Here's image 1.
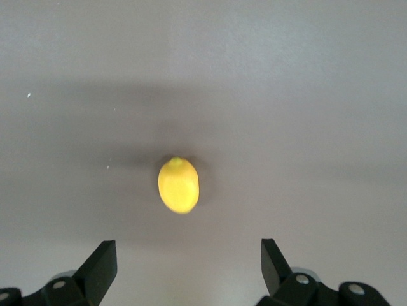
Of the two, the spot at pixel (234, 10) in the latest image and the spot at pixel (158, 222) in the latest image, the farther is the spot at pixel (158, 222) in the latest image.
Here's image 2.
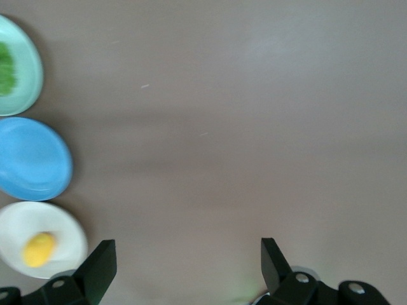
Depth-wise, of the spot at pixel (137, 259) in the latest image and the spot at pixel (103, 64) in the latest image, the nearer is the spot at pixel (103, 64) in the latest image.
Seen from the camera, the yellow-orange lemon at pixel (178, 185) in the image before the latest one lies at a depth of 36 centimeters.
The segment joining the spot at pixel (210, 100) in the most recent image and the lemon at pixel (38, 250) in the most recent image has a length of 53 centimeters.
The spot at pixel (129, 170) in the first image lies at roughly 41 centimeters from the camera.
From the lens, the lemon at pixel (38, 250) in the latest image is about 58 centimeters away.
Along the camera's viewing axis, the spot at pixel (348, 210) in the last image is 57 centimeters out.
